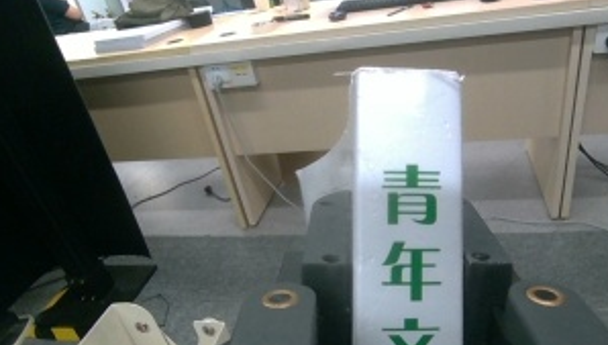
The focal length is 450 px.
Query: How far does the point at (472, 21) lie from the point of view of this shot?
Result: roughly 1226 mm
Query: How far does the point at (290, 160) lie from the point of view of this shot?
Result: roughly 1943 mm
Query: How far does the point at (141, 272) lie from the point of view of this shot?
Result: roughly 1663 mm
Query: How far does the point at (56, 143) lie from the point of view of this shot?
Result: roughly 1361 mm
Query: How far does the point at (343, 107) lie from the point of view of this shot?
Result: roughly 1473 mm
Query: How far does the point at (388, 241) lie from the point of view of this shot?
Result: roughly 75 mm
